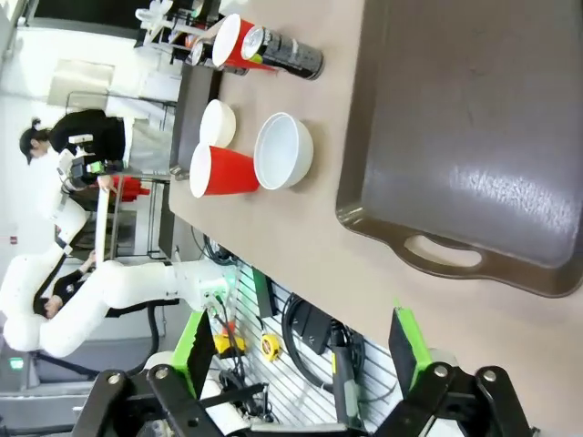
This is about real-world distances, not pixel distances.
A straight line from pixel [262, 298] to pixel [311, 129] would be 48 cm long.
From the viewpoint of this photo, pixel [311, 129] is 48 cm away.
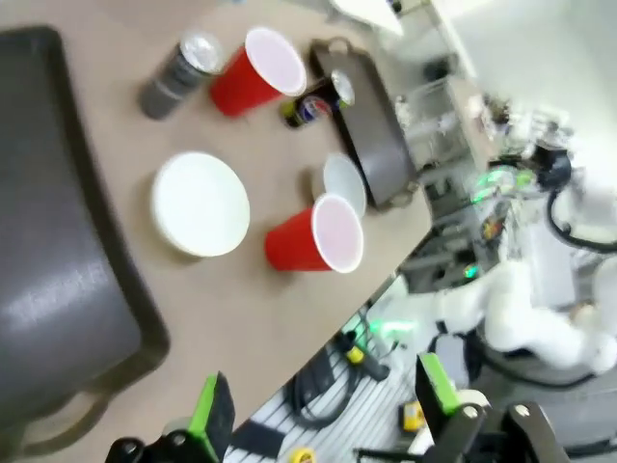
A straight line from pixel [173, 268] to pixel [186, 223] would be 6 cm long.
From the viewpoint of this photo, pixel [453, 122] is 236 cm away.
